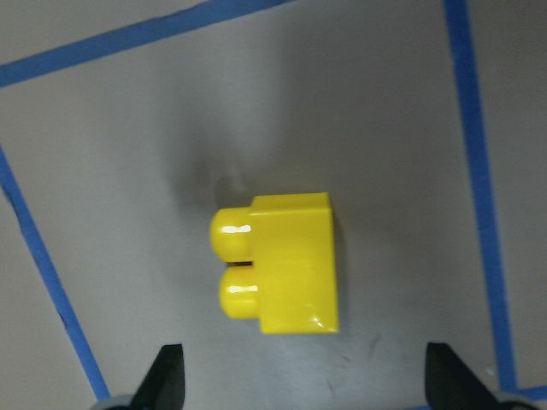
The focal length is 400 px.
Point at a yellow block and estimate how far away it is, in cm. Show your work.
Position in the image: (284, 288)
Endpoints: (228, 268), (334, 262)
Size in the image = √((334 - 228)² + (268 - 262)²) = 106 px
Physical size ≈ 5.3 cm
Depth = focal length × physical size / size in the image = 400 × 5.3 / 106 = 20.0 cm
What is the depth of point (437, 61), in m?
0.177
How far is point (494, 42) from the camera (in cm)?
17.3
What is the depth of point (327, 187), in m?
0.196
